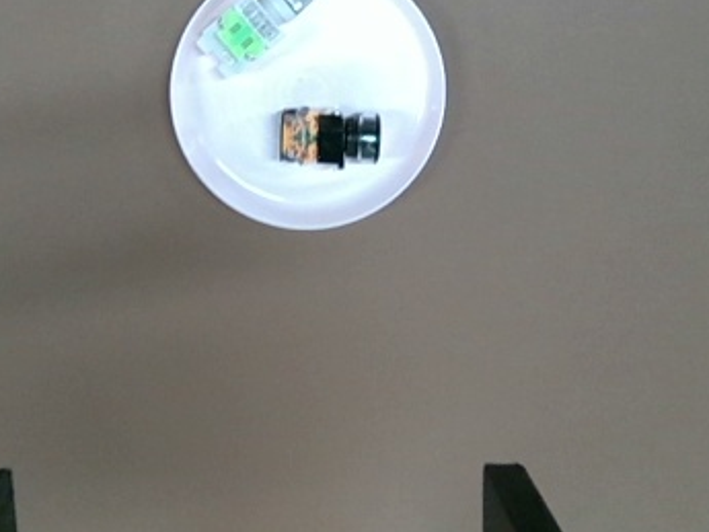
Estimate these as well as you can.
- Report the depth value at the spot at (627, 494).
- About 0.668 metres.
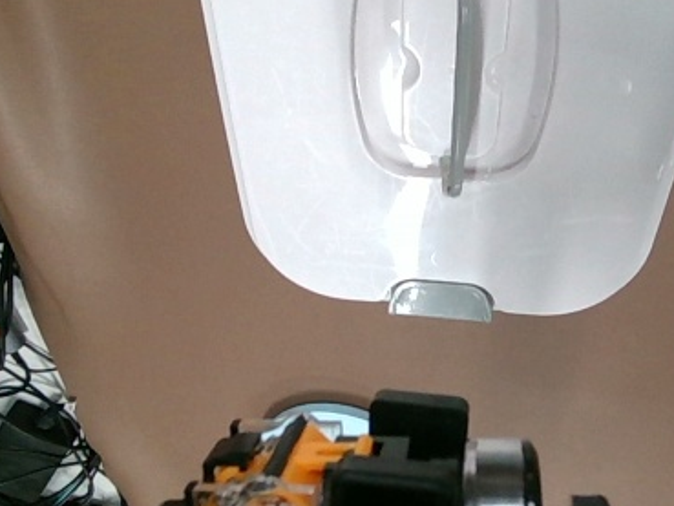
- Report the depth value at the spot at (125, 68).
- About 0.549 metres.
